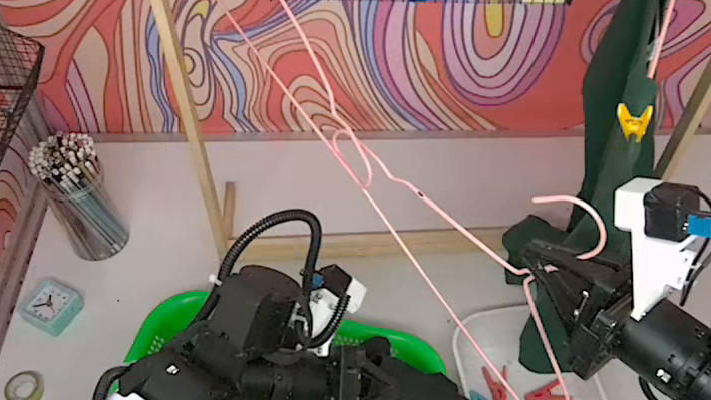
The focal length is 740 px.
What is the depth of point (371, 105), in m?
1.232
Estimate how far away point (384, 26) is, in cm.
111.4
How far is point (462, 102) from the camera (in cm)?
123.1
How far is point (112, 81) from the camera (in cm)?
117.8
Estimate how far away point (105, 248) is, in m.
1.056
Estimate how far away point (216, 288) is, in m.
0.618
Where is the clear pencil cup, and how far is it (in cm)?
(71, 170), 94.2 cm
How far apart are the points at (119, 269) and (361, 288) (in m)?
0.492
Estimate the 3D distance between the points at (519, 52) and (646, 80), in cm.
49.9
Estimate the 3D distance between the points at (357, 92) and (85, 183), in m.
0.460
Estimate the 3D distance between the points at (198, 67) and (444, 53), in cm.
39.1
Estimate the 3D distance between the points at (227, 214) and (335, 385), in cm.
49.7
